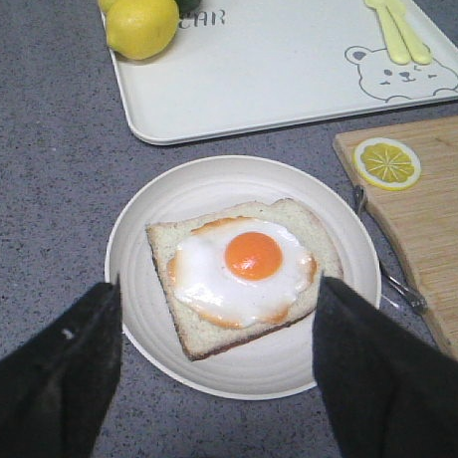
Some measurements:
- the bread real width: 13 cm
